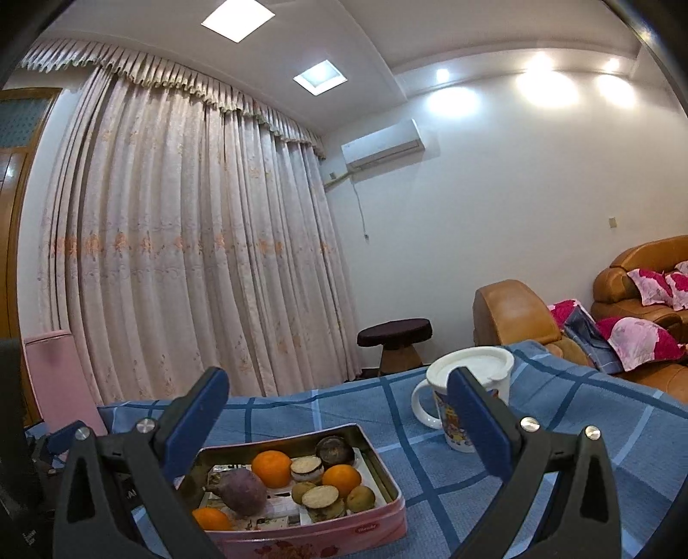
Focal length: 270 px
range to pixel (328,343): 2.3 m
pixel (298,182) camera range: 2.3 m
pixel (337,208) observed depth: 2.7 m
